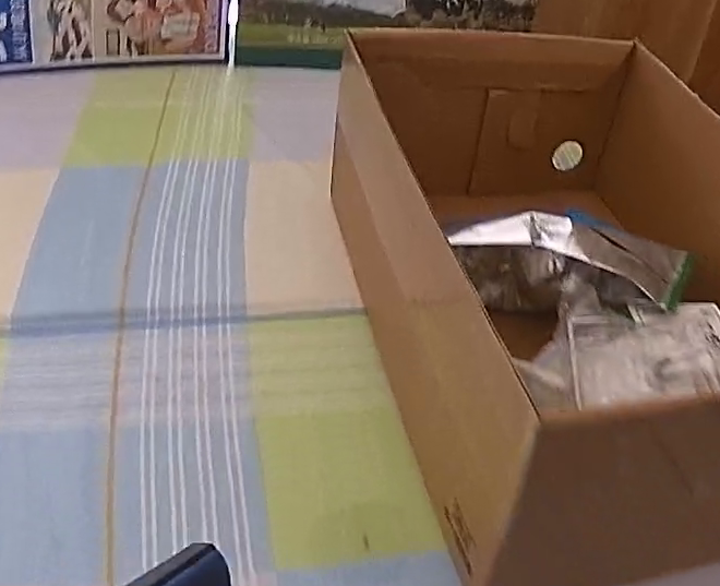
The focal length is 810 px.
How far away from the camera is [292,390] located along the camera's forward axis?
16.96 inches

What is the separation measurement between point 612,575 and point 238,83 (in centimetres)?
53.1

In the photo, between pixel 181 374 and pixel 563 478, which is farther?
pixel 181 374

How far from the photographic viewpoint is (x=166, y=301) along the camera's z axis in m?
0.477

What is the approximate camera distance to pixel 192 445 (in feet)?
1.300

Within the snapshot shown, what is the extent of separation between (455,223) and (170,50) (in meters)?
0.331

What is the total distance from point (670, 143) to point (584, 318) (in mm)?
211

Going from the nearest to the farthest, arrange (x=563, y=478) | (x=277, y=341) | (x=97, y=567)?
1. (x=563, y=478)
2. (x=97, y=567)
3. (x=277, y=341)

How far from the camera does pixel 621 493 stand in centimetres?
28.5

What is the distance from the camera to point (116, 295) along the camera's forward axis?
18.77 inches

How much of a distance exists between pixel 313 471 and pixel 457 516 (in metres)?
0.081

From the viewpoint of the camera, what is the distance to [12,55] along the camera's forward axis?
2.218ft

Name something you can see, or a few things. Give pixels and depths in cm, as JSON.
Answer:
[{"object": "open cardboard box", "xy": [688, 490], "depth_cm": 29.6}]

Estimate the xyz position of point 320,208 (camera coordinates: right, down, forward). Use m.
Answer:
(-0.028, -0.058, 0.564)

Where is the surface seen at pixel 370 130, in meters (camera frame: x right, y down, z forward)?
(0.004, -0.087, 0.431)

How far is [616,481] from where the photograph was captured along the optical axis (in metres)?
0.279

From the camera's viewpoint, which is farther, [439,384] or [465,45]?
[465,45]

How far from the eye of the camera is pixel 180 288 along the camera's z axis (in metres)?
0.487
